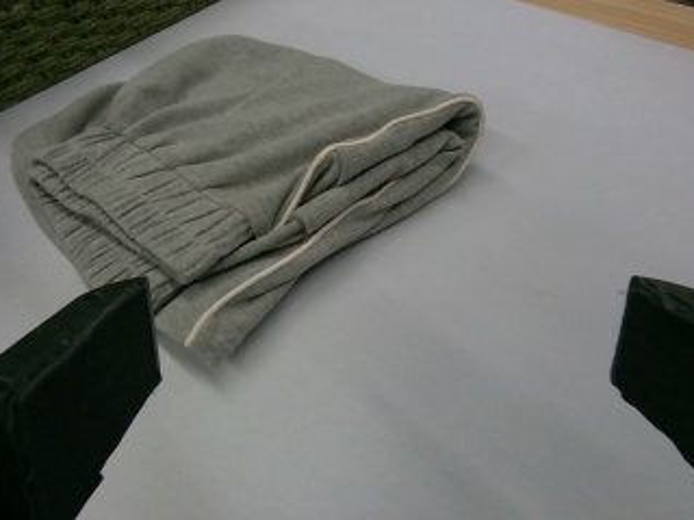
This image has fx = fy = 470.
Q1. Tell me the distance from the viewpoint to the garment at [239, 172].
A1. The camera is 0.245 m from the garment at [239, 172].

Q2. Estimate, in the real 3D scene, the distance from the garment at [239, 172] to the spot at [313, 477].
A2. Approximately 0.151 m.

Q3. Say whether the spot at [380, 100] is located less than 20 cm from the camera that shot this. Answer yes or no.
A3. no

